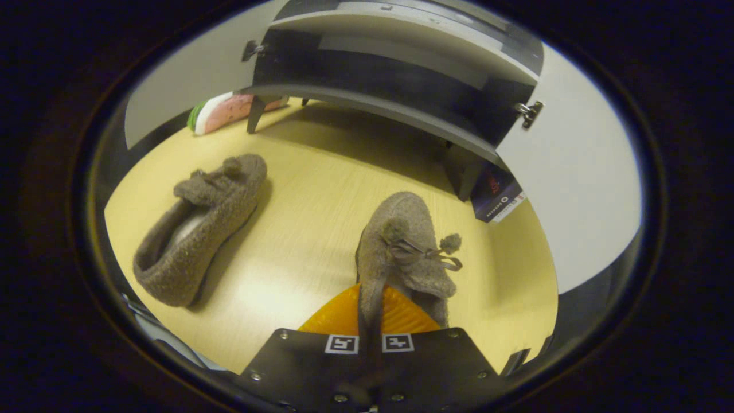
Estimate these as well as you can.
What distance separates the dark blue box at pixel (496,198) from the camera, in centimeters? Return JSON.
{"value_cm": 25.7}
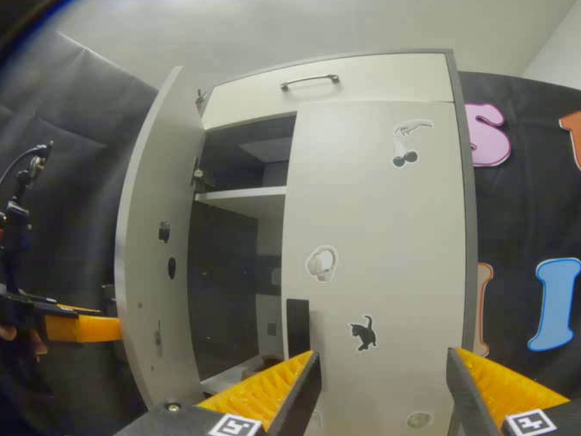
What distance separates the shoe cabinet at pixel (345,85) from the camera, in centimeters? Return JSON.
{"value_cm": 45.7}
